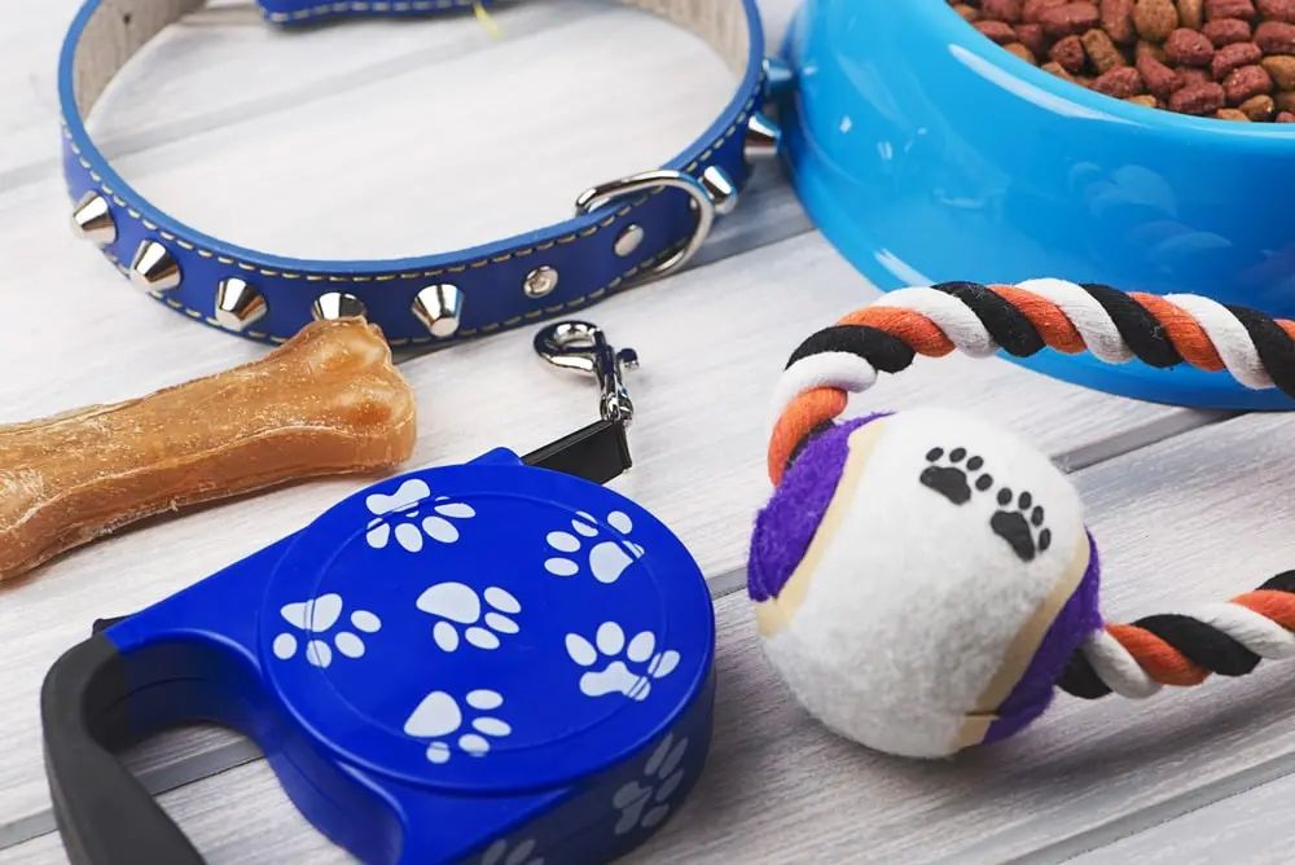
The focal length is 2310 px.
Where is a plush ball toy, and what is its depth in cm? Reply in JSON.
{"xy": [922, 582], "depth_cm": 39.2}
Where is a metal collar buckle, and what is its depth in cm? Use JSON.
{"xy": [654, 183], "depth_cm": 52.4}
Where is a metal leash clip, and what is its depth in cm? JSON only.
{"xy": [613, 402], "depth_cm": 49.5}
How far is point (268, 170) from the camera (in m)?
0.568
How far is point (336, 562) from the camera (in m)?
0.433
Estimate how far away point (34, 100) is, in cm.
59.5
